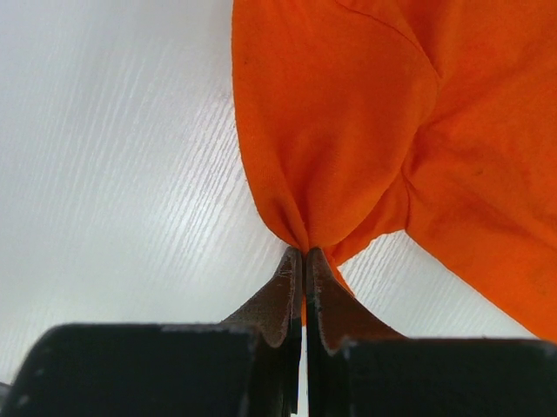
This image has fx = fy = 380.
Depth comparison of pixel [451, 129] and pixel [85, 301]: the farther is pixel [85, 301].
Pixel [285, 116] is at a depth of 0.192 metres.
Of pixel [435, 194] and pixel [286, 298], nearest the camera position is pixel [286, 298].
